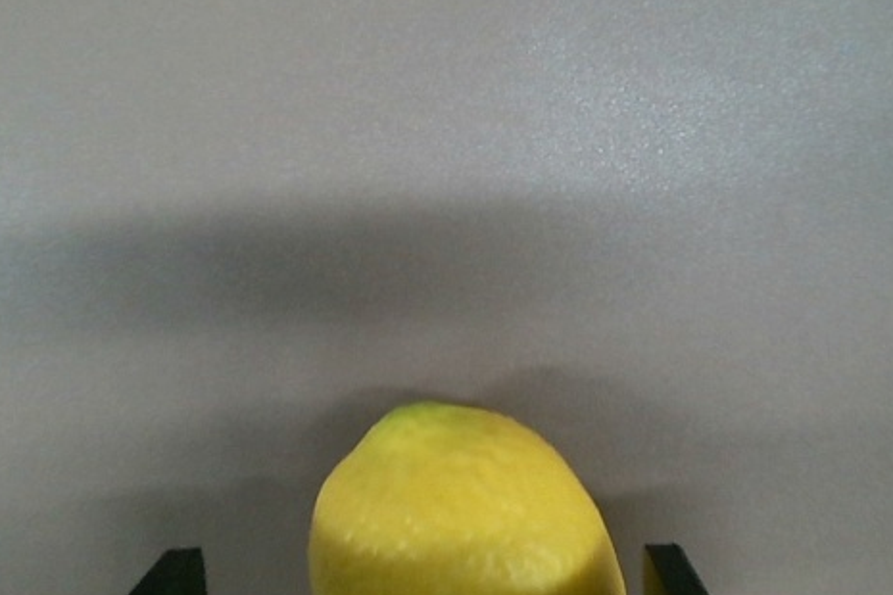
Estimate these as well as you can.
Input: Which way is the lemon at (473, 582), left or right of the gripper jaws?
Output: Right
